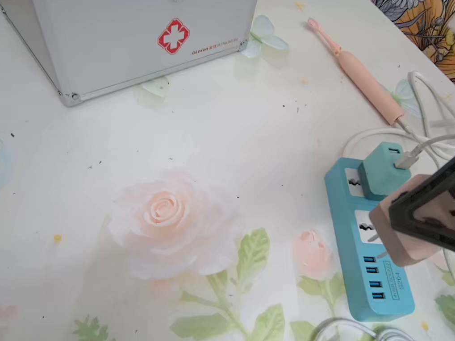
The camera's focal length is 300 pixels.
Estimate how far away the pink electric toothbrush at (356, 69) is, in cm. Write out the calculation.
Actual size: about 21.8 cm
Endpoints: (314, 19), (398, 119)
Size in pixels = sqrt((398 - 314)^2 + (119 - 19)^2) = 131 px
Depth = focal length * actual size / size in pixels = 300 * 21.8 / 131 = 49.9 cm
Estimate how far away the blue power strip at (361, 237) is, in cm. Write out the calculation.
Actual size: about 16.2 cm
Endpoints: (339, 159), (386, 320)
Size in pixels = sqrt((386 - 339)^2 + (320 - 159)^2) = 168 px
Depth = focal length * actual size / size in pixels = 300 * 16.2 / 168 = 28.9 cm
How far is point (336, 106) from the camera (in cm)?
44.0
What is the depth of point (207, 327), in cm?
25.1
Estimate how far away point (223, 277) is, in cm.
27.5
